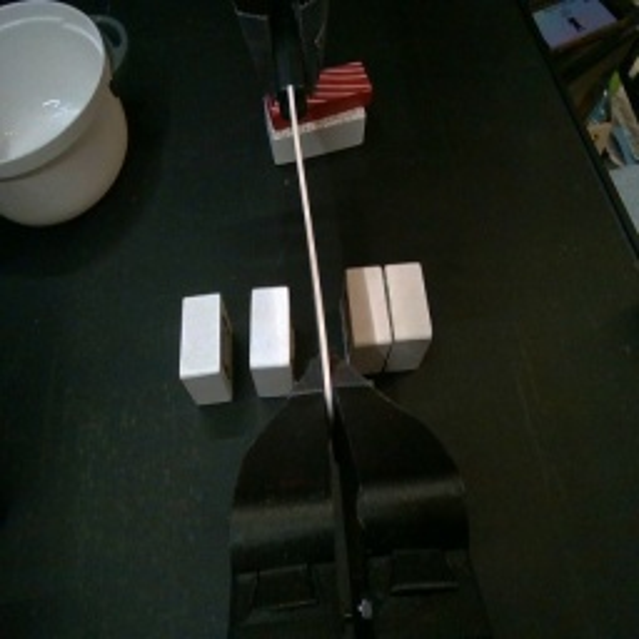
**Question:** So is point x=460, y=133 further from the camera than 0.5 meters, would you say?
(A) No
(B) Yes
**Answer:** (A)

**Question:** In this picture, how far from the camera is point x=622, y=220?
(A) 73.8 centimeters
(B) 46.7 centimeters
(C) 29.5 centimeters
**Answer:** (C)

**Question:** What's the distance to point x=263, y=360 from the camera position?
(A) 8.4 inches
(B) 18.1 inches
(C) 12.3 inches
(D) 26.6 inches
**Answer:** (A)

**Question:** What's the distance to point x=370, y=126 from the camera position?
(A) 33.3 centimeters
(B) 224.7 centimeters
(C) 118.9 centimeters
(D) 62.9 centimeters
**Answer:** (A)

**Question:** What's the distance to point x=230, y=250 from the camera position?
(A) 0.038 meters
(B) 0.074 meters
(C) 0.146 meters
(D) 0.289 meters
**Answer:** (D)

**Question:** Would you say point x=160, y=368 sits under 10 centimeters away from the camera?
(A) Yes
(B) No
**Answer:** (B)

